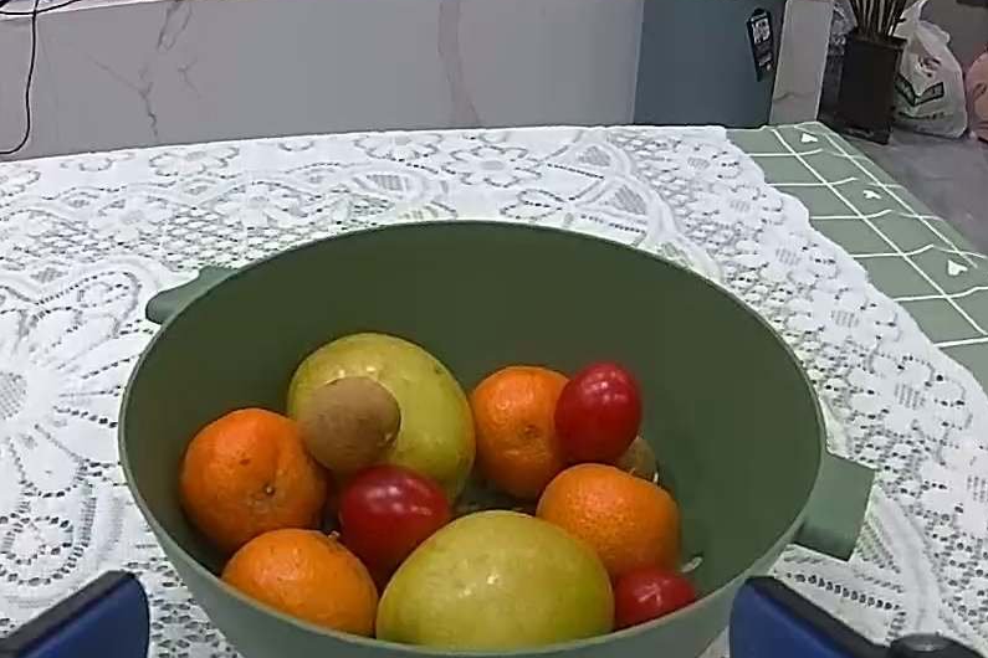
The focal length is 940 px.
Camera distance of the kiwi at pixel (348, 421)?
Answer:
~0.263 metres
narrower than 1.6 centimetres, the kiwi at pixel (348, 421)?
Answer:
no
